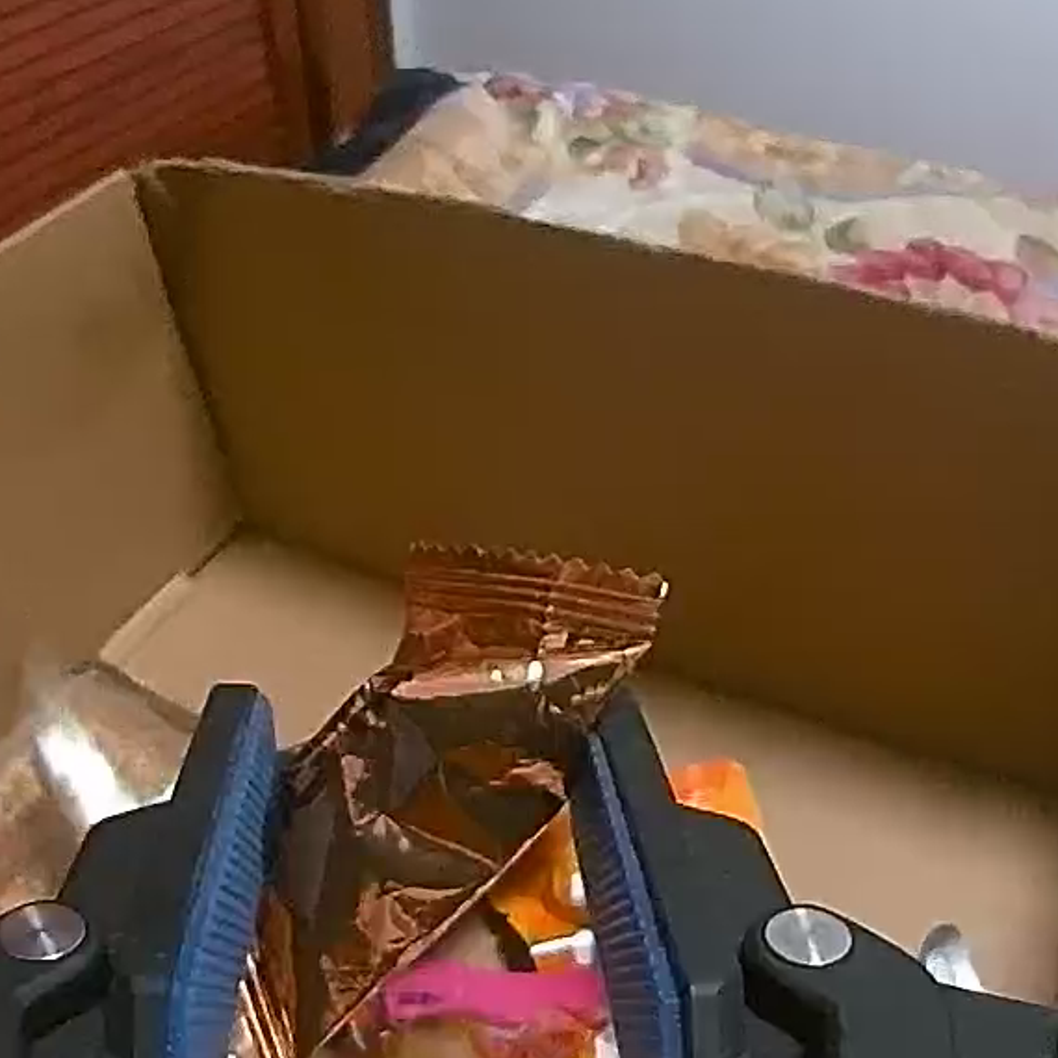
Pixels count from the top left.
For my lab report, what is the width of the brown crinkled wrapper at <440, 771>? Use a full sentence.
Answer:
Side to side, the width of the brown crinkled wrapper at <440, 771> is about 2.4 cm.
